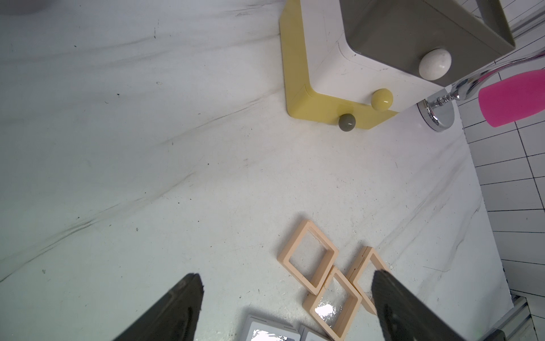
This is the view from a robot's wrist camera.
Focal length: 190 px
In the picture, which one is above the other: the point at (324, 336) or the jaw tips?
The jaw tips appear above the point at (324, 336) in the picture.
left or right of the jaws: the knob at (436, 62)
My answer: right.
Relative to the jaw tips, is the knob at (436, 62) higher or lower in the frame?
The knob at (436, 62) is higher in the frame.
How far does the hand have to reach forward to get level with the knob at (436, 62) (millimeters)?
Close to 173 millimeters.
